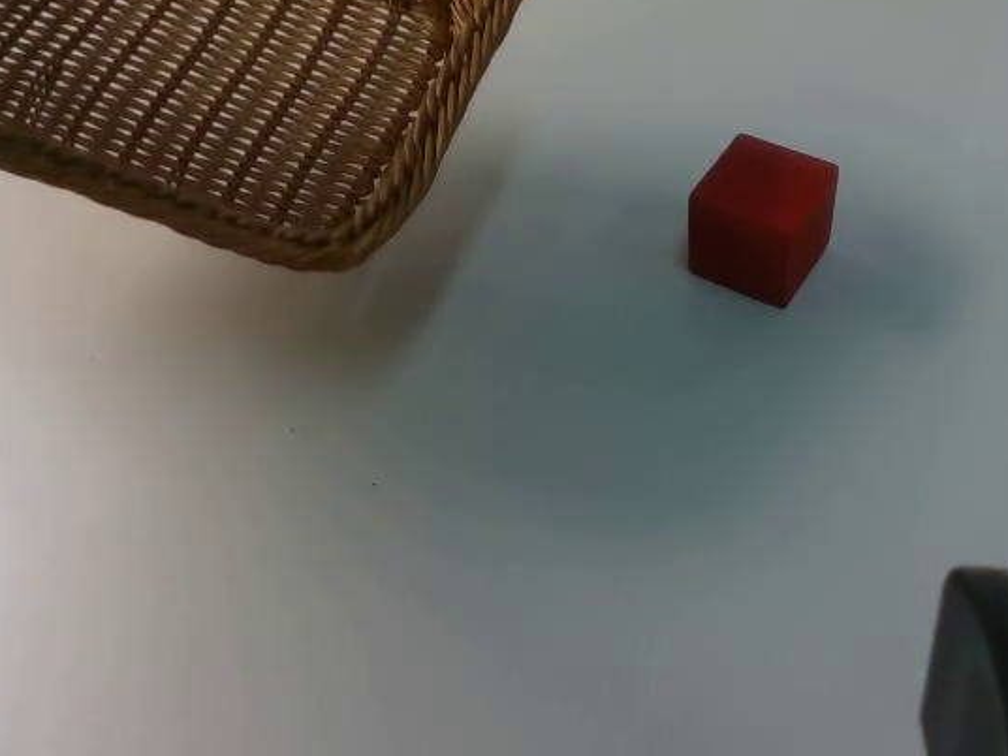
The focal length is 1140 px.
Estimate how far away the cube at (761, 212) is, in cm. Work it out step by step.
Physical size ≈ 6.6 cm
Edges: (735, 290), (783, 147)
Size in pixels = √((783 - 735)² + (290 - 147)²) = 151 px
Depth = focal length × physical size / size in pixels = 1140 × 6.6 / 151 = 49.8 cm
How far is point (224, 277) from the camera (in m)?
0.552
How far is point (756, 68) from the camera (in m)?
0.633
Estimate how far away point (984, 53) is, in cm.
62.7
